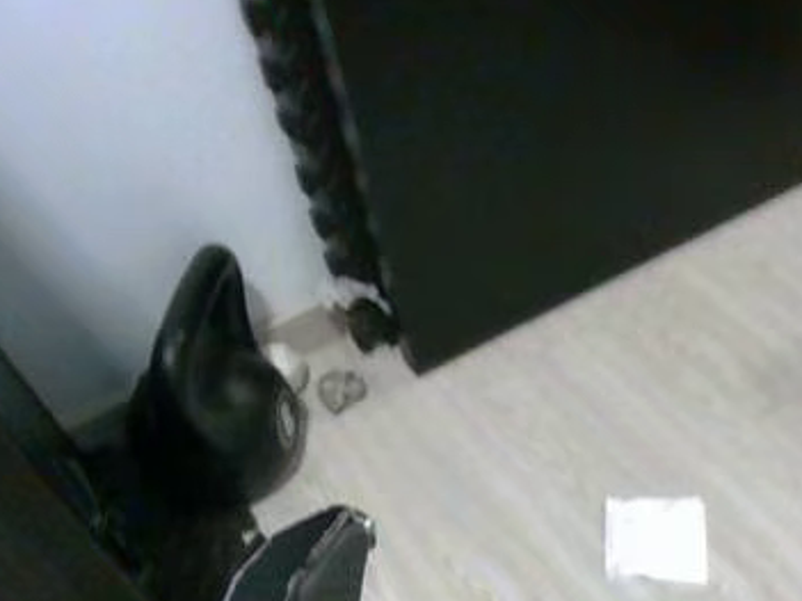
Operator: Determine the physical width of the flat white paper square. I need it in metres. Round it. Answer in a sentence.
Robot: That'd be about 0.10 metres.
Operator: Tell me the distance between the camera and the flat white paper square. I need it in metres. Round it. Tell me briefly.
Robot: Maybe 0.92 metres.
